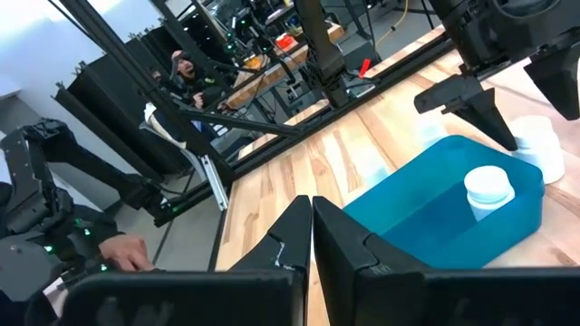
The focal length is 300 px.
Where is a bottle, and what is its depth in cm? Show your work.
Position in the image: (490, 189)
Edge pixels: (477, 168), (496, 208)
Size in the image = sqrt((496 - 477)^2 + (208 - 168)^2) = 44 px
Actual size ≈ 4.2 cm
Distance = focal length * actual size / size in the image = 300 * 4.2 / 44 = 28.6 cm
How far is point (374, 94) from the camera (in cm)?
71.3
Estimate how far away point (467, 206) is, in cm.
35.4
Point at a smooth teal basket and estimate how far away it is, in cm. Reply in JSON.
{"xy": [413, 209], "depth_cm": 39.6}
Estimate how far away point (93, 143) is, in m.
3.61
